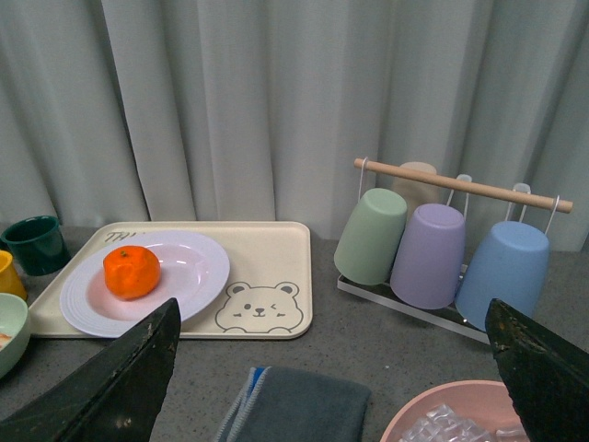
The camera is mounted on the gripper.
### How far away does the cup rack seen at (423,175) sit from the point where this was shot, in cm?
47.7 centimeters

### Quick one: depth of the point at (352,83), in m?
0.525 meters

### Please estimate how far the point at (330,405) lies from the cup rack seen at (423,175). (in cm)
30.1 centimeters

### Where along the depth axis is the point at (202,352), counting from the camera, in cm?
44.3 centimeters

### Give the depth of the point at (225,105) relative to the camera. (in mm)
542 millimeters

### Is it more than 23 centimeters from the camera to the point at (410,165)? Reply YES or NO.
YES

